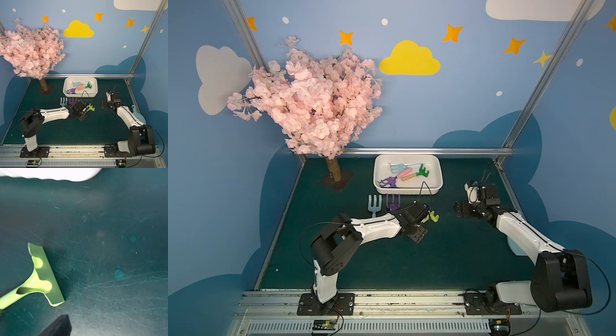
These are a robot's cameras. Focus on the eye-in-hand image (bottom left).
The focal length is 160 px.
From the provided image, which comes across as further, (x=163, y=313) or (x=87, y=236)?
(x=87, y=236)

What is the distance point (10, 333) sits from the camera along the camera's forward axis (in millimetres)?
245

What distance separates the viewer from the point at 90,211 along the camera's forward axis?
0.744 feet

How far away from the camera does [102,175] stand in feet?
0.74

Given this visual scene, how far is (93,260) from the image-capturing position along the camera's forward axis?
0.709 ft

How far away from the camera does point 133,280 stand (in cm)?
19.2

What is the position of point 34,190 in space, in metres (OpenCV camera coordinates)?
(-0.068, -0.086, 0.265)

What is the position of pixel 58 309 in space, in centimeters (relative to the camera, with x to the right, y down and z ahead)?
(-2.8, 6.7, 22.5)

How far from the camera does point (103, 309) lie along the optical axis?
20.2 centimetres

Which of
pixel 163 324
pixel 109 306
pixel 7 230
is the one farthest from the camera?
pixel 7 230

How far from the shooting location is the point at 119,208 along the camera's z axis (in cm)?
21.1

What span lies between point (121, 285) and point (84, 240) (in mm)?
75

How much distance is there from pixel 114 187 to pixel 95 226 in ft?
0.20

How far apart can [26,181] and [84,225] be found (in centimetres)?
11.8

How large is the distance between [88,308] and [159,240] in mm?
120

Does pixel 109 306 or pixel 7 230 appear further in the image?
pixel 7 230

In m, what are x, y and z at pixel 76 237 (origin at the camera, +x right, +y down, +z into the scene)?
(-0.008, -0.019, 0.229)

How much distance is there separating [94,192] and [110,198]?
0.03 meters

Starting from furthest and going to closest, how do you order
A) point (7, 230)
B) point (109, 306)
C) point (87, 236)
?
point (7, 230)
point (87, 236)
point (109, 306)

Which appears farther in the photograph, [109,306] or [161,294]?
[109,306]

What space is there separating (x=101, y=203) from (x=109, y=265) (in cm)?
8.1

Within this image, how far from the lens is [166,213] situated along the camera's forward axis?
18.5 centimetres

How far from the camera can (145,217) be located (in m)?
0.20
